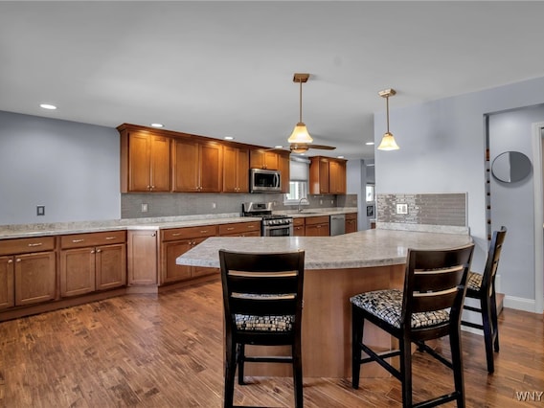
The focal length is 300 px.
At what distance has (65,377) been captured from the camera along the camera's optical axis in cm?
203

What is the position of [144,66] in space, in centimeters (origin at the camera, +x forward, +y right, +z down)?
(224, -97, -104)

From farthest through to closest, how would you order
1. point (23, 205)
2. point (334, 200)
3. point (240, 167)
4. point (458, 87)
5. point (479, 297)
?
point (334, 200), point (240, 167), point (23, 205), point (458, 87), point (479, 297)

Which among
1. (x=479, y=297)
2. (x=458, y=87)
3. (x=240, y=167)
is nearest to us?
(x=479, y=297)

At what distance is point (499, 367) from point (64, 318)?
3877 millimetres

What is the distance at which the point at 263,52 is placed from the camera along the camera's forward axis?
2.03m

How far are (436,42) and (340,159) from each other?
583cm

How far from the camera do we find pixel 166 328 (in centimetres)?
284

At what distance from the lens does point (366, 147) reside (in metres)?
5.88

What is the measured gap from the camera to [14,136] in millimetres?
3345

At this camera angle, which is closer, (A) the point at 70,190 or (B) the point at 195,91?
(B) the point at 195,91

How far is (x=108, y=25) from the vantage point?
1.72 metres

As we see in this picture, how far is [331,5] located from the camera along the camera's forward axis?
1.56 meters

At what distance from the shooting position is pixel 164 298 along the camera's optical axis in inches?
145

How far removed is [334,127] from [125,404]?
3.82 metres

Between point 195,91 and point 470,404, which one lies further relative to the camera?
point 195,91

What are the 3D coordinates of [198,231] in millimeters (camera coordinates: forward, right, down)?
(4276, -1059, 393)

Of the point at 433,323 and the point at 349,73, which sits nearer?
the point at 433,323

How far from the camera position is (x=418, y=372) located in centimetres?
207

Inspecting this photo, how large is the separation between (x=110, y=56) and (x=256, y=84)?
1.13m

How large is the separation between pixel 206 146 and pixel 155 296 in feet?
7.96

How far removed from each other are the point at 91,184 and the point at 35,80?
1681 millimetres

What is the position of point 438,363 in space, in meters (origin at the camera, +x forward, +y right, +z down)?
(2.17, 1.19, 1.15)
